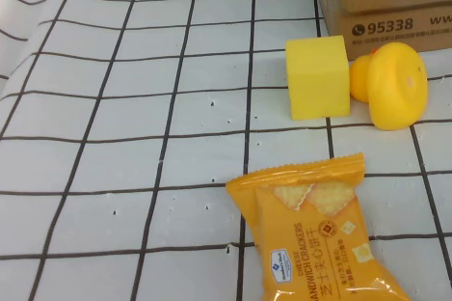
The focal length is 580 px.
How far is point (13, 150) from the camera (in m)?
0.34
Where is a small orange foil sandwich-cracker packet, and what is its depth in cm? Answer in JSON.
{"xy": [322, 244], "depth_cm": 25.0}
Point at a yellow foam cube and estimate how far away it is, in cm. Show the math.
Pixel: (317, 77)
Endpoints: (315, 37), (322, 117)
Span in the image = √((322 − 315)² + (117 − 37)²) = 80 px
Physical span ≈ 4.8 cm
Distance = focal length × physical span ÷ span in the image = 580 × 4.8 ÷ 80 = 34.8 cm
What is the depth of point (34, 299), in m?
0.27
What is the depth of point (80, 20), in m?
0.44
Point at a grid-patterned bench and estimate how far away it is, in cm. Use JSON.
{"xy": [135, 114], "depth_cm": 36.1}
